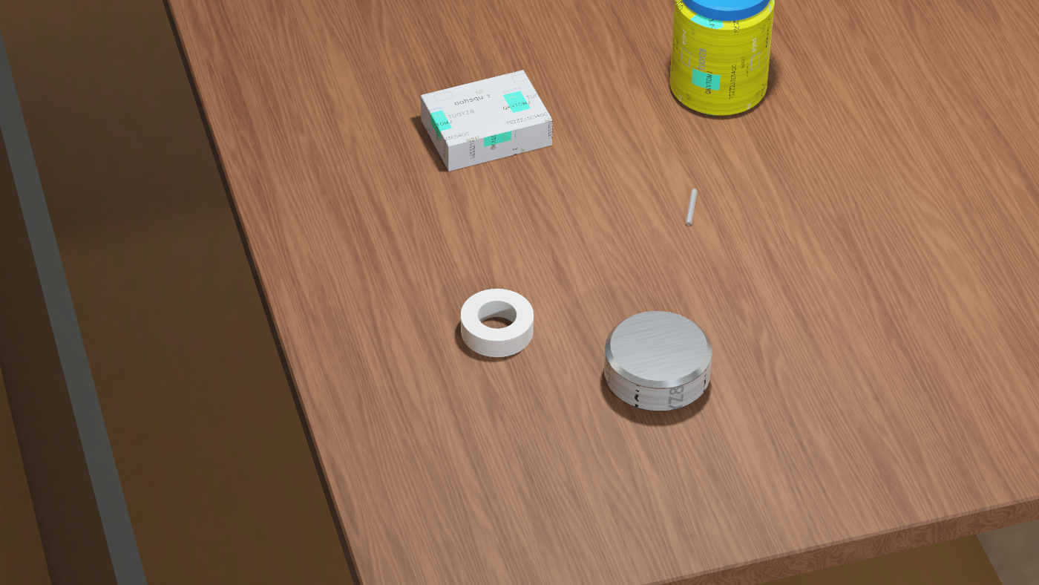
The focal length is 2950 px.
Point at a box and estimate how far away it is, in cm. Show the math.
Position in the image: (486, 120)
Edge pixels: (429, 134), (543, 105)
Apparent size = √((543 - 429)² + (134 - 105)²) = 118 px
Real size ≈ 10.2 cm
Depth = focal length × real size / apparent size = 2950 × 10.2 / 118 = 255.0 cm
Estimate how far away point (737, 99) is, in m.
2.57
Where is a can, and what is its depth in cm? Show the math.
Position in the image: (657, 361)
Edge pixels: (604, 361), (711, 361)
Apparent size = 711 - 604 = 107 px
Real size ≈ 8.4 cm
Depth = focal length × real size / apparent size = 2950 × 8.4 / 107 = 231.6 cm
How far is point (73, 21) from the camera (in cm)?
404.8
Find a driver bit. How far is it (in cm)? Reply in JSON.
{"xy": [691, 207], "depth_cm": 249.7}
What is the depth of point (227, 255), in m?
3.73
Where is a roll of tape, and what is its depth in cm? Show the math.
Position in the image: (493, 337)
Edge pixels: (461, 322), (533, 322)
Apparent size = 533 - 461 = 72 px
Real size ≈ 5.8 cm
Depth = focal length × real size / apparent size = 2950 × 5.8 / 72 = 237.6 cm
